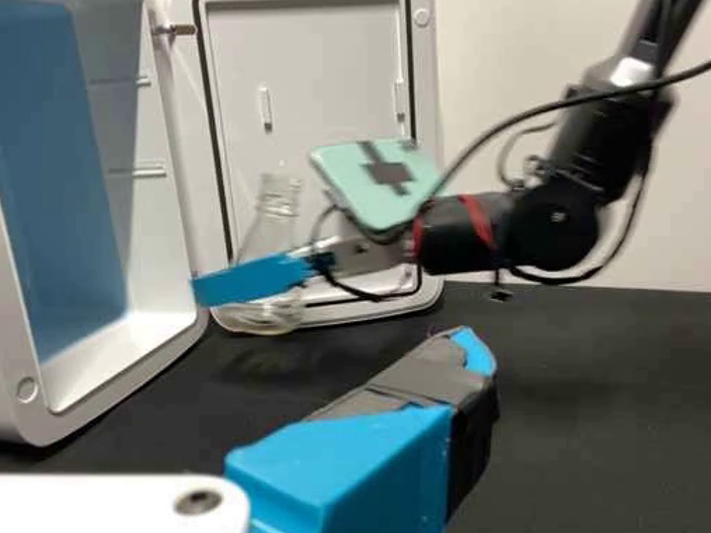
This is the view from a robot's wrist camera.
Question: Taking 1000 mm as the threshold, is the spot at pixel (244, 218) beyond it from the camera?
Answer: No

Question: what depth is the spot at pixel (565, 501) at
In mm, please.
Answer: 392

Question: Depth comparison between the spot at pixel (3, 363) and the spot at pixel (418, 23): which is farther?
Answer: spot at pixel (418, 23)

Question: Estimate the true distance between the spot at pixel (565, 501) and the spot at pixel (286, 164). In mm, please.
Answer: 435

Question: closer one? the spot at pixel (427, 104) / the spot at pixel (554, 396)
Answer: spot at pixel (554, 396)

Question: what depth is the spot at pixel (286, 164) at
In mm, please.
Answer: 676

